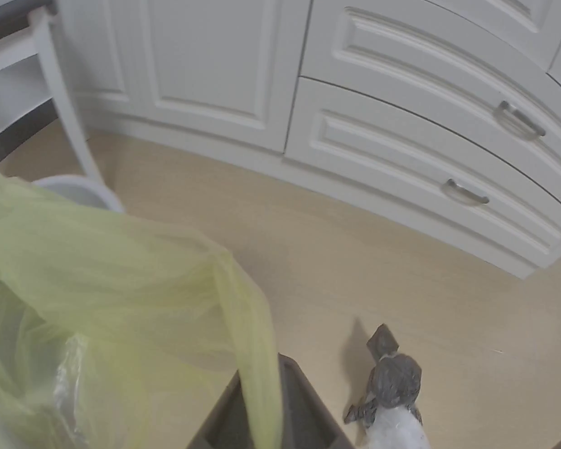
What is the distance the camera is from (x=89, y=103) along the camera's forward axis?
56.4cm

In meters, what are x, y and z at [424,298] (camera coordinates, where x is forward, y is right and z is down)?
(0.442, 0.308, 0.151)

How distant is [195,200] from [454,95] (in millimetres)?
544

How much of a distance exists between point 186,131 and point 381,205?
525 mm

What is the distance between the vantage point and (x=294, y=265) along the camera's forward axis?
44.5cm

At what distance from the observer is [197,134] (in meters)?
0.567

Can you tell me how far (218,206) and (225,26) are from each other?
1.192ft

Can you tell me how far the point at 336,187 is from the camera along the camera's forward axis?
554 mm

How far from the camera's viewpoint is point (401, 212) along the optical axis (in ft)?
1.756

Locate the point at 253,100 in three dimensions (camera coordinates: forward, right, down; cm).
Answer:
(45.3, -5.3, -25.4)

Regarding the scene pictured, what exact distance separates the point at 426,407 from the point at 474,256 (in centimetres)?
43.5

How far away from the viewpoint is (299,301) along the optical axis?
15.73 inches

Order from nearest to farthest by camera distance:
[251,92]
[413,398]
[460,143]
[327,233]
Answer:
[413,398] → [460,143] → [251,92] → [327,233]

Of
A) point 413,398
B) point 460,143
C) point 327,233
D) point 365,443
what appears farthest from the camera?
point 327,233

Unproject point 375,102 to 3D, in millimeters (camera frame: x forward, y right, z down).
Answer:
(377, 168, -215)

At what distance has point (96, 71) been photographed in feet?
1.551

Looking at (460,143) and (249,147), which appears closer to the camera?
(460,143)

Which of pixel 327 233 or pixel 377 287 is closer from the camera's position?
pixel 377 287

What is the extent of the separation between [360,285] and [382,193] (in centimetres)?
22.1

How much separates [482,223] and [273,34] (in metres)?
0.592

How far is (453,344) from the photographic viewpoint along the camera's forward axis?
383 millimetres

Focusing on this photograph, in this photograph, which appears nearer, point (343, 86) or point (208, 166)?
point (343, 86)

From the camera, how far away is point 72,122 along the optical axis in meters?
0.307
